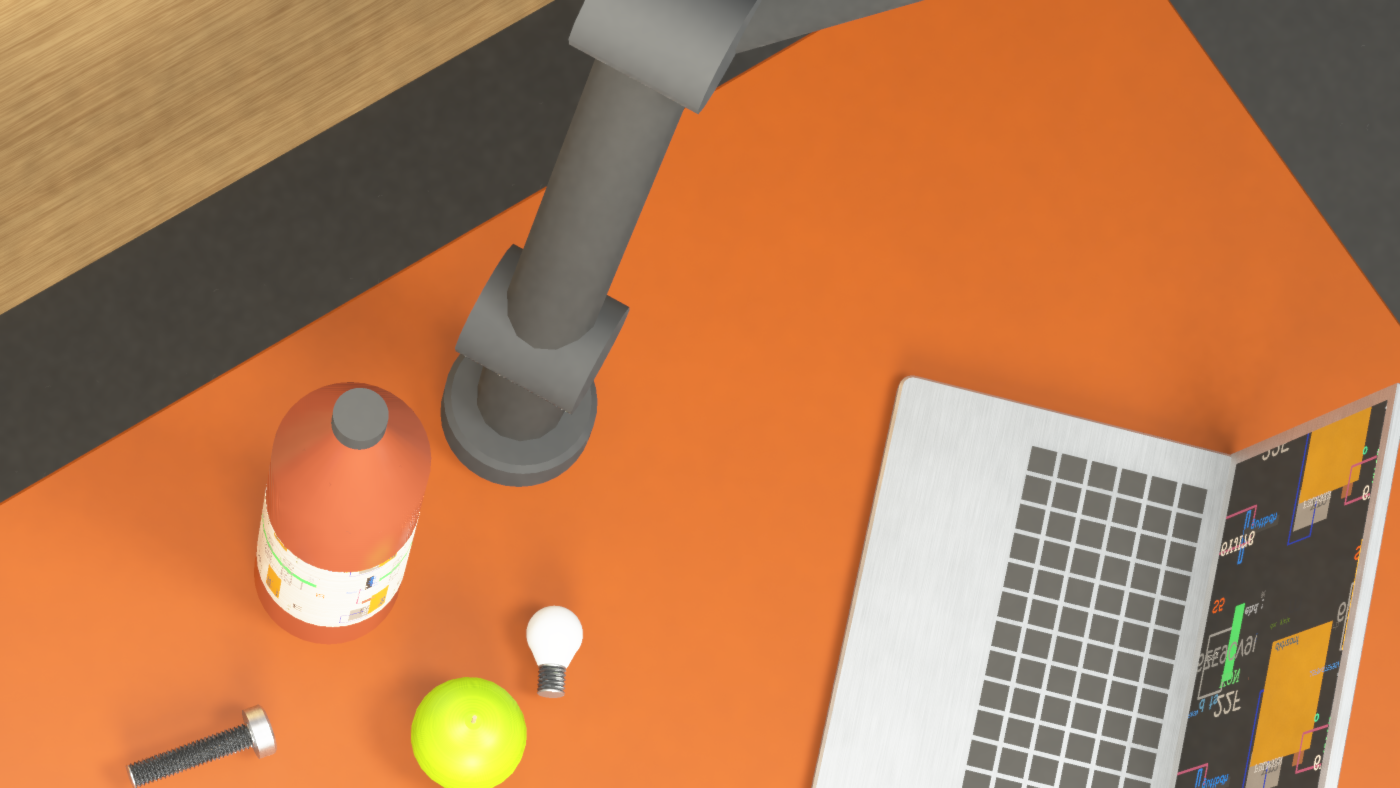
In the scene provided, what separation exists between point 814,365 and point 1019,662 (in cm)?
22.3

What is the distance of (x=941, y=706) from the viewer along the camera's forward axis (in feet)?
9.77

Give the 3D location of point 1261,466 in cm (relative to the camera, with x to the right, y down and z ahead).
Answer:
(33.9, 4.4, 300.8)

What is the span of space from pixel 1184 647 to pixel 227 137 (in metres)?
1.09

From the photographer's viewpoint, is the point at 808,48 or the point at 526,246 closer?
the point at 526,246

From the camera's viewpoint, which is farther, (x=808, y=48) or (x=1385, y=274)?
(x=1385, y=274)

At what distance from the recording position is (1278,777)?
285.4 centimetres

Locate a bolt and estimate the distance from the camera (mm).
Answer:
(208, 749), 2904 mm

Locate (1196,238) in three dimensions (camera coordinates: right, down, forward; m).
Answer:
(0.310, -0.097, 3.106)

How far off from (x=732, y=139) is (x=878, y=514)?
0.26 m

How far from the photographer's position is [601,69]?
2.59 meters

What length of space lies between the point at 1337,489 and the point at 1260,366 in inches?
7.70

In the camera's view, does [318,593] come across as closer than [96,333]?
Yes

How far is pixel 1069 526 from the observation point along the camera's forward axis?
3.02 meters

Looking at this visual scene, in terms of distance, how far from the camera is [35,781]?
2906 millimetres

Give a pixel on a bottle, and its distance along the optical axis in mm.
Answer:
(340,511), 2723 mm

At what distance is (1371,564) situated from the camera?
284.5 centimetres

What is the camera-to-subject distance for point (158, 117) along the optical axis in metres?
3.67

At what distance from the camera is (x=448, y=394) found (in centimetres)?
297.7
